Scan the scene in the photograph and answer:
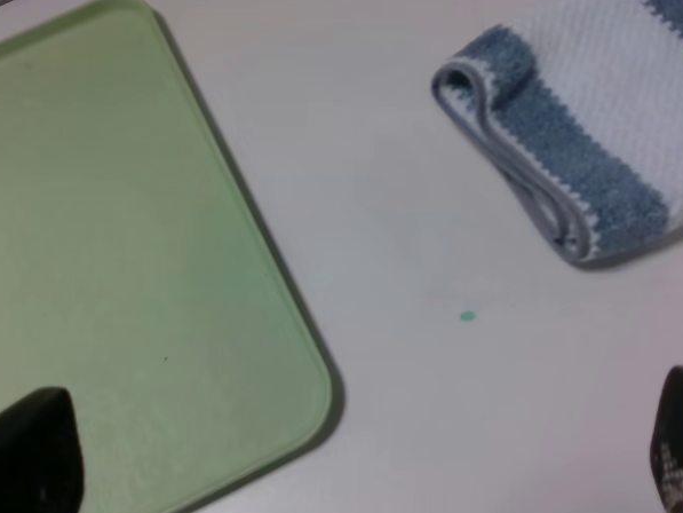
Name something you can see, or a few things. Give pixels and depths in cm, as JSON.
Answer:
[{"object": "grey hem", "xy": [509, 174], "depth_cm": 42.8}]

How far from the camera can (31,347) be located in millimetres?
440

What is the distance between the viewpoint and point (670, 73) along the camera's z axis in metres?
0.418

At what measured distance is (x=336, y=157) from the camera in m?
0.473

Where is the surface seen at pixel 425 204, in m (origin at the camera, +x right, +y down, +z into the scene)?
(0.054, -0.034, 0.450)

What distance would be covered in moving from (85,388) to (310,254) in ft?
0.526

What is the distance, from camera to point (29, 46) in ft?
1.770

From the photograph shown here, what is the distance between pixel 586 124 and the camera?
41.4cm

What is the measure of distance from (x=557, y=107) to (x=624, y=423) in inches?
13.81

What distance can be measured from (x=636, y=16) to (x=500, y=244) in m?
0.165

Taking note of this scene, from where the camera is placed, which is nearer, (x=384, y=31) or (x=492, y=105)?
(x=492, y=105)

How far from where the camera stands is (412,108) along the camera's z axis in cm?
48.1

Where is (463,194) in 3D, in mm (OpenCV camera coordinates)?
(79, -40, 450)

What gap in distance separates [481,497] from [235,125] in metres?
0.293

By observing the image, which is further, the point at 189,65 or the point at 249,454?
the point at 189,65

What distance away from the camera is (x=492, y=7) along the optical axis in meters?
0.506

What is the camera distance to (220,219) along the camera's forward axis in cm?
46.2
